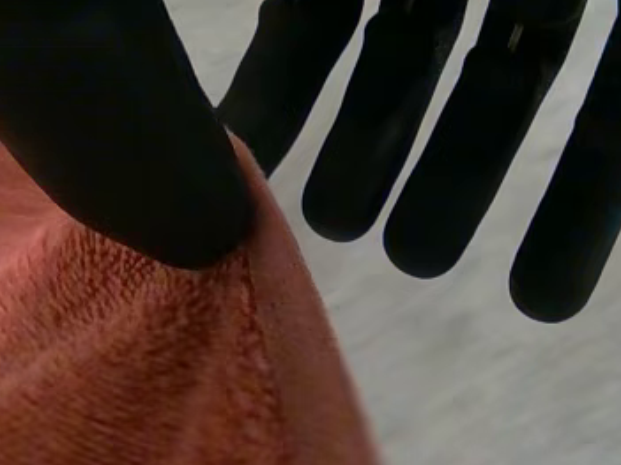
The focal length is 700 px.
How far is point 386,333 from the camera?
0.608 m

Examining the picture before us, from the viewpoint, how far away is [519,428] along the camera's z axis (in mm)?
564

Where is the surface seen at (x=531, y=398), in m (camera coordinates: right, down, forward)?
(0.186, 0.139, 0.569)

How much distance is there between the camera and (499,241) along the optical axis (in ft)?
2.000

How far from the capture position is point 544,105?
634mm

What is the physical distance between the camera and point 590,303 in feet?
1.905

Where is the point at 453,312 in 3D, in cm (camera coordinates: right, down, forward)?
(12.5, 7.0, 60.1)

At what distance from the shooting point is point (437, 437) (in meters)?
0.575

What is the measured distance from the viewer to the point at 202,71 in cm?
71.1

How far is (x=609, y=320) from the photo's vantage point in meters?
0.572

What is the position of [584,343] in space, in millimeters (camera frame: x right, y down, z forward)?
(230, 94, 572)

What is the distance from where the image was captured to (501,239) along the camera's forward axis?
2.001 feet
